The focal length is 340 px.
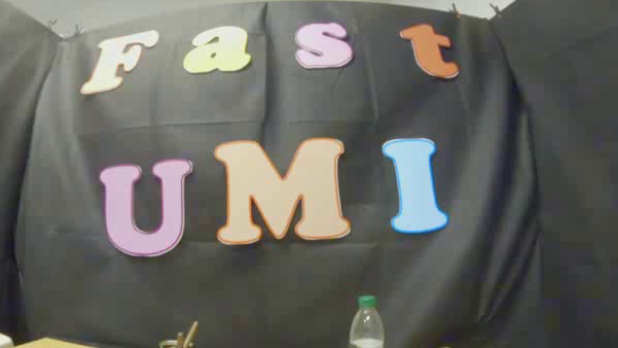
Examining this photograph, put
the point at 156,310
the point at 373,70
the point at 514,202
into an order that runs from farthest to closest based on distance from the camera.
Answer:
the point at 373,70 → the point at 514,202 → the point at 156,310

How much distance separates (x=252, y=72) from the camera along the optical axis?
3.560 ft

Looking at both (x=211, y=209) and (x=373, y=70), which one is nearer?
(x=211, y=209)

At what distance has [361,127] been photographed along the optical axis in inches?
40.74

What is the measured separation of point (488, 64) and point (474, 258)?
0.836 metres

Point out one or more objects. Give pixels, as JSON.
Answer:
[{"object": "clear bottle", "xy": [367, 325]}]

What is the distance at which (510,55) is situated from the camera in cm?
110.7

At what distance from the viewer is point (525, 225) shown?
35.98 inches

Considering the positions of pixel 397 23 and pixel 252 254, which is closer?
pixel 252 254

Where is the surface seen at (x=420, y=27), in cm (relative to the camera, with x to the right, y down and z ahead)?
(45.7, -69.2, 119.8)

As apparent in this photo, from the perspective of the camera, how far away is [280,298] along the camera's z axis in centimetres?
86.0

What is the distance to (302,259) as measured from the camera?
89.8 cm

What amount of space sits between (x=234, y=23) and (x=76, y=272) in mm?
1160

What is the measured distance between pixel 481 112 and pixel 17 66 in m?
1.737

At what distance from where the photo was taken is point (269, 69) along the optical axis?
109.2 centimetres

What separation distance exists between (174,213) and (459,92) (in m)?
1.060

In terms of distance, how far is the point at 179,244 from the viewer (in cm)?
89.0

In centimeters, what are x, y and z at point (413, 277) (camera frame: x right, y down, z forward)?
(30.4, 32.4, 88.2)
